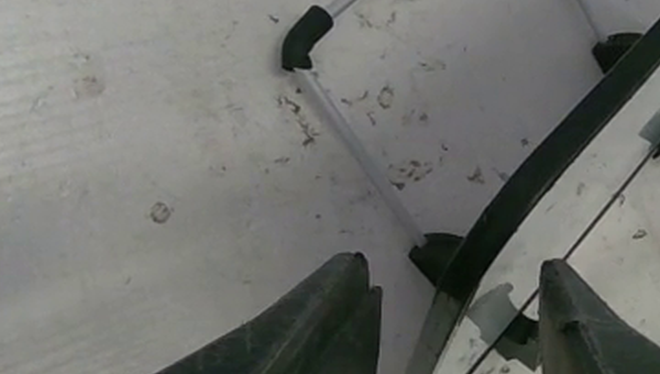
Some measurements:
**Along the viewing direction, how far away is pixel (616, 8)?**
38.9 cm

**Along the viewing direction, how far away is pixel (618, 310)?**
38.5 cm

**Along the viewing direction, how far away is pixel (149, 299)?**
27.7 cm

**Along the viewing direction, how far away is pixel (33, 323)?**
26.0 cm

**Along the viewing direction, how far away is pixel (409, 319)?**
32.5 cm

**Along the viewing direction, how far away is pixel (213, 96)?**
28.8 cm

